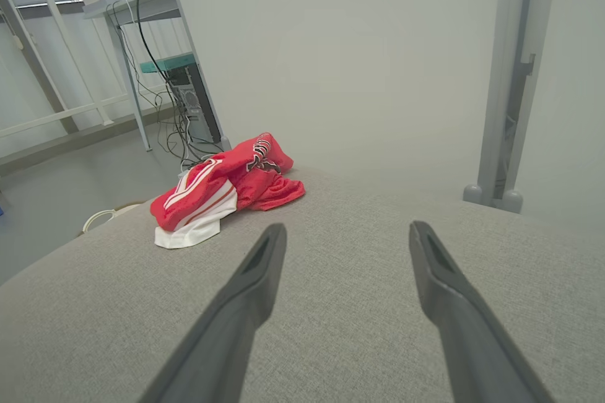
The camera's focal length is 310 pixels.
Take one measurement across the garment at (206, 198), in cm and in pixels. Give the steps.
Actual size ≈ 23.2 cm
Edges: (156, 221), (293, 160)
Size in the image = √((293 - 156)² + (221 - 160)²) = 150 px
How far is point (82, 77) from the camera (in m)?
2.521
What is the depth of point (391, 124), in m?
0.726
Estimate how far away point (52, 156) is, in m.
2.485
